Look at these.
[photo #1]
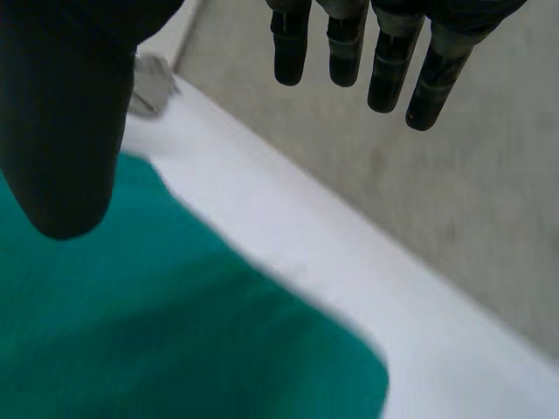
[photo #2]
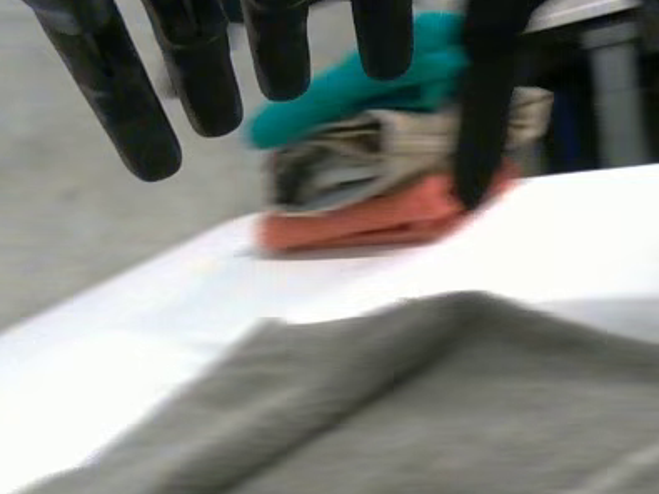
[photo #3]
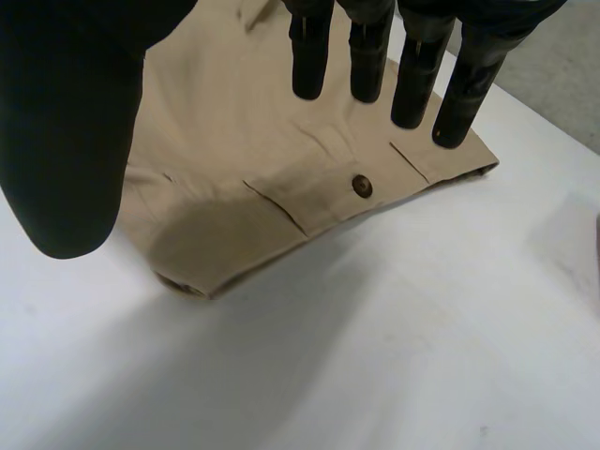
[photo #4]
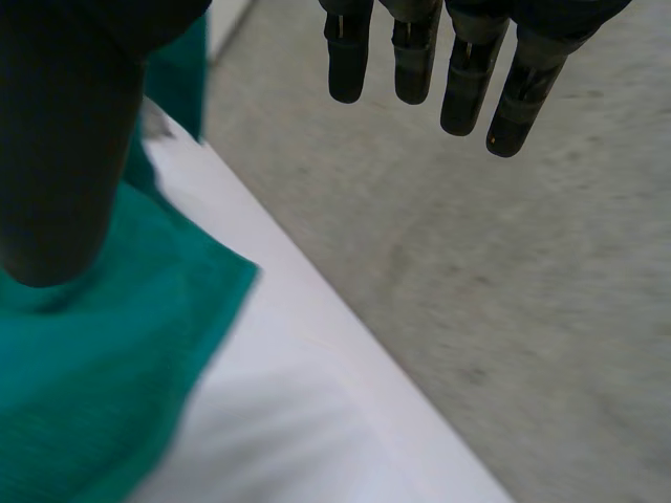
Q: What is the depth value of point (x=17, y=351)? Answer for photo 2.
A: 620mm.
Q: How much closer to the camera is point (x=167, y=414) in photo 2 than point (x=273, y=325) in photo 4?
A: 58mm.
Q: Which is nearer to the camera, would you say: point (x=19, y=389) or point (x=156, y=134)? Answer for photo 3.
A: Point (x=19, y=389).
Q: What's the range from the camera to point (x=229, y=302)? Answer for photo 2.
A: 566mm.
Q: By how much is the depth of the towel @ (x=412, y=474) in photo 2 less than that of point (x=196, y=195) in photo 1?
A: 125mm.
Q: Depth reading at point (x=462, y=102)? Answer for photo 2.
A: 238mm.
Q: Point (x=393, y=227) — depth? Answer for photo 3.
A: 288mm.
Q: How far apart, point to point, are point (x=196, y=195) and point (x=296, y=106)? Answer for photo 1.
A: 435mm.
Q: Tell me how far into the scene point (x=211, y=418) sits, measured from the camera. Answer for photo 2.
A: 343mm.
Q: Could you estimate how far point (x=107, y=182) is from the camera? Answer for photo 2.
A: 830mm.
